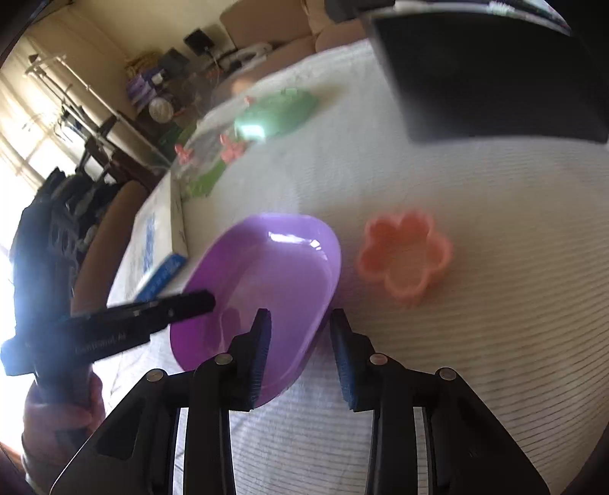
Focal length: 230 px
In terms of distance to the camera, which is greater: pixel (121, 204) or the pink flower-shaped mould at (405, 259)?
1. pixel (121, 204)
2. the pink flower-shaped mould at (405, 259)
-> 1
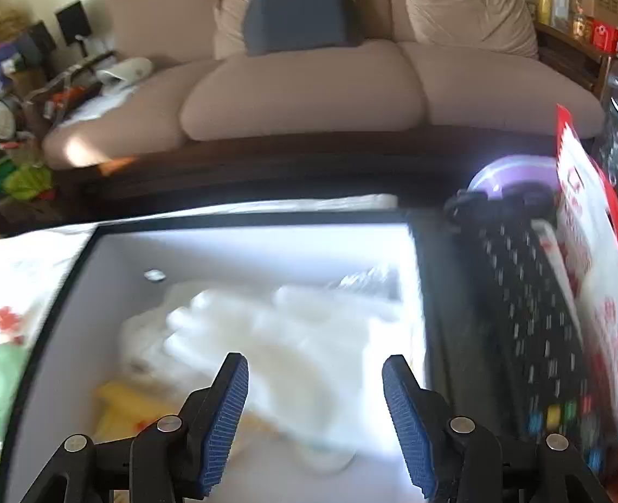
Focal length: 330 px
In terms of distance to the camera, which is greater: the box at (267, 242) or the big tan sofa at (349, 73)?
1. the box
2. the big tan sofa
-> 2
